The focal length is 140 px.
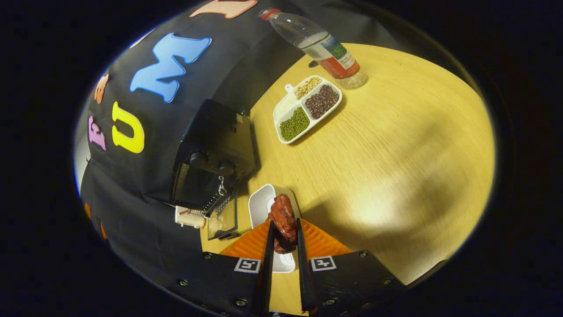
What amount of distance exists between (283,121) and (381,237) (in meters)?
0.29

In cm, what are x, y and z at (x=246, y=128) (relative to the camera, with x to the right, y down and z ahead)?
(-10.7, -10.9, 39.5)

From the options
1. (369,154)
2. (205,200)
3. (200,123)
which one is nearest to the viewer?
(369,154)

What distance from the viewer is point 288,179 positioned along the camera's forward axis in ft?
0.80

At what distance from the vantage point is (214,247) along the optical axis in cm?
45.1

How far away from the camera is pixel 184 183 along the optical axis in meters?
0.30

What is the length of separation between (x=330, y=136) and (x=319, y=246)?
17.1 cm

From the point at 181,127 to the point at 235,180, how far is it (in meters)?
0.45

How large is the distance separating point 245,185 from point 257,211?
0.15m

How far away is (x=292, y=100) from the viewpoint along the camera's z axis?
28.2 centimetres

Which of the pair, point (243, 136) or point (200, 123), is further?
point (243, 136)

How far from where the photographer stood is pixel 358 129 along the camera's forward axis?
17.0 centimetres

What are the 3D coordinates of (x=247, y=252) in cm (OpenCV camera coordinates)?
(-2.5, 7.4, 7.9)

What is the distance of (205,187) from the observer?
0.34 meters

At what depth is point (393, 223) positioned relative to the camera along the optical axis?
100 millimetres

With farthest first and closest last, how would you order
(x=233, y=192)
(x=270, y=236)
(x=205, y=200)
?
(x=205, y=200) → (x=233, y=192) → (x=270, y=236)

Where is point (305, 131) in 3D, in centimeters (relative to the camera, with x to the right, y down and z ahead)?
(3.9, -5.6, 23.3)

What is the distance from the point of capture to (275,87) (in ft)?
1.41

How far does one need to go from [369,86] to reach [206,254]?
0.972 feet

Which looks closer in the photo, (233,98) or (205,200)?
(205,200)

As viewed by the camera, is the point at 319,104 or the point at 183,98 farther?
the point at 183,98

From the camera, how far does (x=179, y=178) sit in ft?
0.94

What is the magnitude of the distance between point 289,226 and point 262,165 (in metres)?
0.22
